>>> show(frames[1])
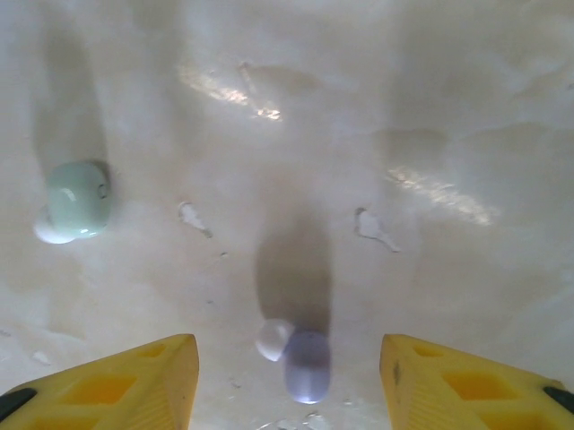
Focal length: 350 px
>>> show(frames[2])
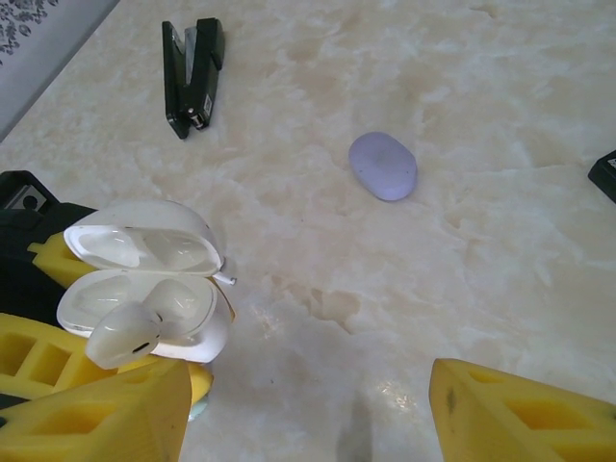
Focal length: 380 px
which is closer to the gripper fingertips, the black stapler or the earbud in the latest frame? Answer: the earbud
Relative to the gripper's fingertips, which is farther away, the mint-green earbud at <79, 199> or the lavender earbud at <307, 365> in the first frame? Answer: the mint-green earbud
